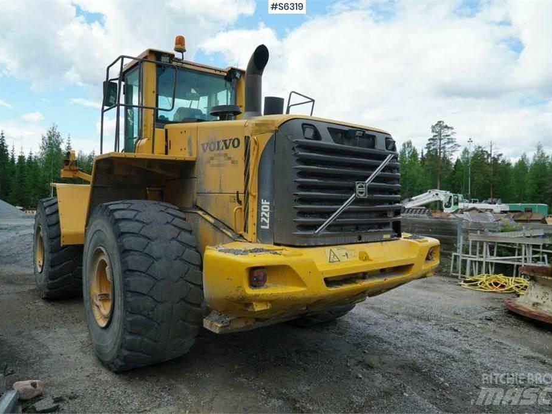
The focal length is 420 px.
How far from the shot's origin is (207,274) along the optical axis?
9.37 ft

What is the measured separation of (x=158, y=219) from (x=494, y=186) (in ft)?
201

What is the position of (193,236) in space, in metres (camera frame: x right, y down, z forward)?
(-0.66, 0.24, 3.36)

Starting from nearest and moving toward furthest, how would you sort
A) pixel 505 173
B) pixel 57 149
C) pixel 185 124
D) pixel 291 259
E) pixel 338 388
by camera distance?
pixel 291 259
pixel 338 388
pixel 185 124
pixel 57 149
pixel 505 173

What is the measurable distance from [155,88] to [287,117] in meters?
1.99

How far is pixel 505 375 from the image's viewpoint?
380 centimetres

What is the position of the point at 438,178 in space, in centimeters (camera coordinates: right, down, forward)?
(2266, -401, 5742)

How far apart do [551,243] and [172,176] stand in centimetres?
766

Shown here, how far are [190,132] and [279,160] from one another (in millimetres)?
1270

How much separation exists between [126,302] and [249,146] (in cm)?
151

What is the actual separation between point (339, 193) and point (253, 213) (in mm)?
715

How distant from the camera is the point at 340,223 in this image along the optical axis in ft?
11.0

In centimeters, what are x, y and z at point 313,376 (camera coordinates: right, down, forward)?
(32, 144, 352)

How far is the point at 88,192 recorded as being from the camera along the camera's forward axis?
537 cm

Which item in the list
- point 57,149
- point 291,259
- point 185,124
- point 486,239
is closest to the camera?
point 291,259

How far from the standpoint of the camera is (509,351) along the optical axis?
4.48 m

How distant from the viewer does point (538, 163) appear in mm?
59296

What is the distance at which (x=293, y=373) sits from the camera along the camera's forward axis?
3568 mm

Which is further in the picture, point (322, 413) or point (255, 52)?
point (255, 52)

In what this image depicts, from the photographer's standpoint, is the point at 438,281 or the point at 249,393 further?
the point at 438,281

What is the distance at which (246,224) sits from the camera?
3.35 meters

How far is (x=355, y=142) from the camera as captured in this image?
3536mm
